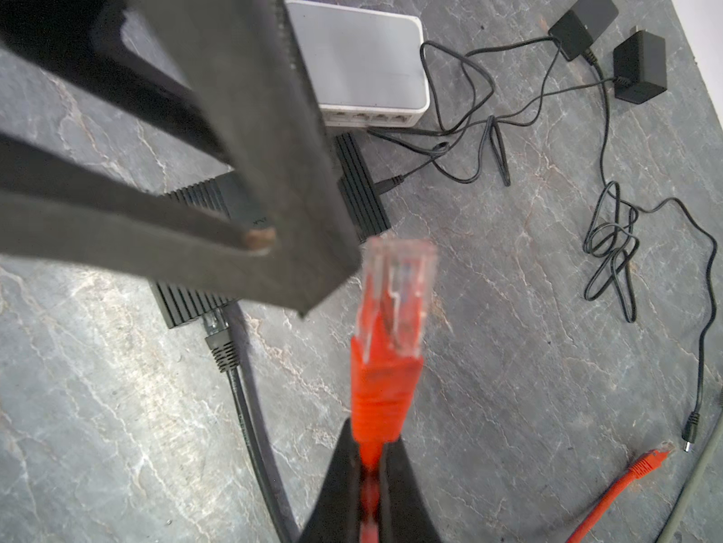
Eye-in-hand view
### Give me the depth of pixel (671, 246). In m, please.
approximately 0.301 m

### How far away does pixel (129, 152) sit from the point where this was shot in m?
approximately 0.188 m

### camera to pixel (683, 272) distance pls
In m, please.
approximately 0.303 m

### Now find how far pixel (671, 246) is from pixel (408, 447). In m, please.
approximately 0.323 m

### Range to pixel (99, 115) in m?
approximately 0.185 m

